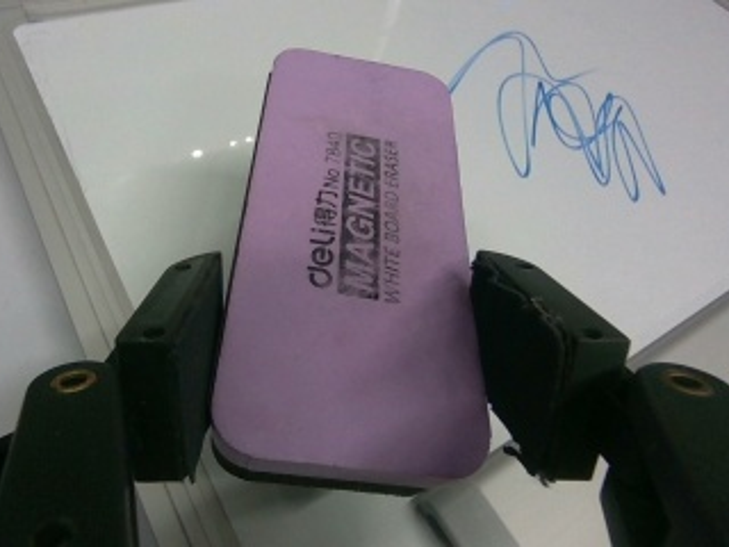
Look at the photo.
**Pick the farther one: the purple eraser or the whiteboard at 613,85.
A) the purple eraser
B) the whiteboard**
B)

**How wide does the purple eraser measure?
A) 4.6 cm
B) 2.4 cm**
A)

